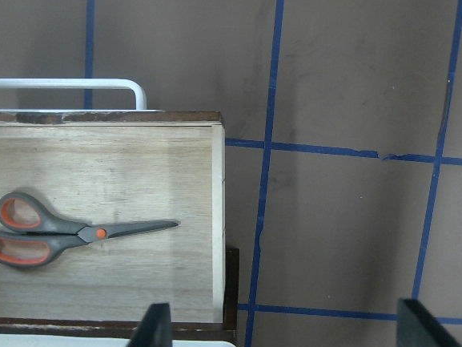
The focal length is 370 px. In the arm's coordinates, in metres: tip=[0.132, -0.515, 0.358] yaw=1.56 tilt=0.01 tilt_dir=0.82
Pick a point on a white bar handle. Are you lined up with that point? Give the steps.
White bar handle: at (2, 83)
Going straight down, the gripper lands at: (260, 187)
Offset right in the image ~ -0.254 m
Offset up in the image ~ 0.128 m
Image right, in the arm's axes = (cos(yaw), sin(yaw)) = (cos(1.56), sin(1.56)) = (0.011, 1.000)
Image up, in the arm's axes = (-sin(yaw), cos(yaw)) = (-1.000, 0.011)
Move = offset right * image right + offset up * image up = -0.254 * (0.011, 1.000) + 0.128 * (-1.000, 0.011) = (-0.131, -0.253) m
Target = tip + move = (0.132, -0.515) + (-0.131, -0.253) = (0.001, -0.768) m
Distance to move = sqrt((-0.131)**2 + (-0.253)**2) = 0.285 m
Lined up (within 0.02 m)? 0.285 >= 0.02, so no
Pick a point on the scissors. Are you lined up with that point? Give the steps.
Scissors: at (45, 236)
Going straight down, the gripper lands at: (260, 187)
Offset right in the image ~ -0.233 m
Offset up in the image ~ -0.030 m
Image right, in the arm's axes = (cos(yaw), sin(yaw)) = (cos(1.56), sin(1.56)) = (0.011, 1.000)
Image up, in the arm's axes = (-sin(yaw), cos(yaw)) = (-1.000, 0.011)
Move = offset right * image right + offset up * image up = -0.233 * (0.011, 1.000) + (-0.030) * (-1.000, 0.011) = (0.027, -0.233) m
Target = tip + move = (0.132, -0.515) + (0.027, -0.233) = (0.159, -0.748) m
Distance to move = sqrt(0.027**2 + (-0.233)**2) = 0.235 m
Lined up (within 0.02 m)? 0.235 >= 0.02, so no
